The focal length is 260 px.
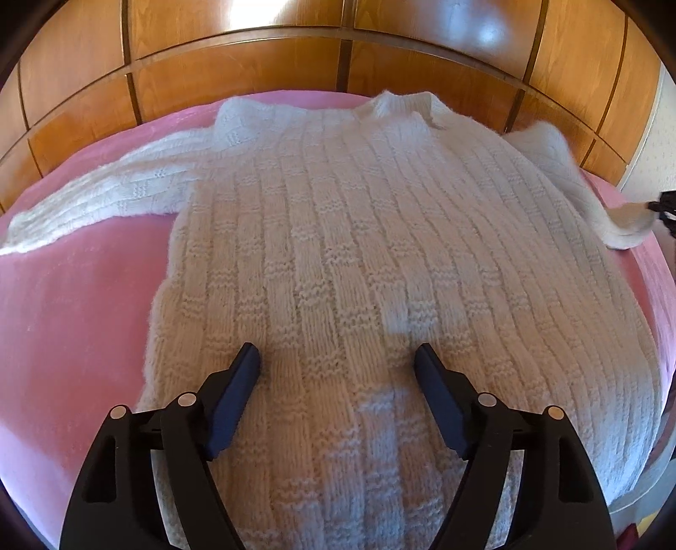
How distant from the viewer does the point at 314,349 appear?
11.4cm

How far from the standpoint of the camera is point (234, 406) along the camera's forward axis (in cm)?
7.9

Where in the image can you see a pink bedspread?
(71,305)

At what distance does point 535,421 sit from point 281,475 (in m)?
0.098

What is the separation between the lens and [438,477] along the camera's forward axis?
78 mm

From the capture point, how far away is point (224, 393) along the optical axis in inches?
2.98

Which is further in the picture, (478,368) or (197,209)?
(197,209)

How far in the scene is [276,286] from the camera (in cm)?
13.1

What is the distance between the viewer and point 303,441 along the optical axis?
0.090m

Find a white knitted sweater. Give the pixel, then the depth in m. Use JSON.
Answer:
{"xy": [359, 237], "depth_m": 0.148}

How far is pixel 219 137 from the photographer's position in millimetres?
222

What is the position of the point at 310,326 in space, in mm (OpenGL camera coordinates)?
(-12, -23, -120)

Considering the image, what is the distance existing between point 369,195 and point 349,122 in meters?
0.147

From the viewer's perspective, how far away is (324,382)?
106mm

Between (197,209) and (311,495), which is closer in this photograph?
(311,495)

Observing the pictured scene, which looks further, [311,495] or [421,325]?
[421,325]

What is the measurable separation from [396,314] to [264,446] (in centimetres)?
8.5

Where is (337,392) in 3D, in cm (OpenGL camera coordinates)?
(0.0, -4.9, -10.3)

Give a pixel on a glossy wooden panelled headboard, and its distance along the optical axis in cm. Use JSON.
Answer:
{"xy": [338, 55], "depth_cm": 31.8}

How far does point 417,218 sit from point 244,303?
0.117 meters
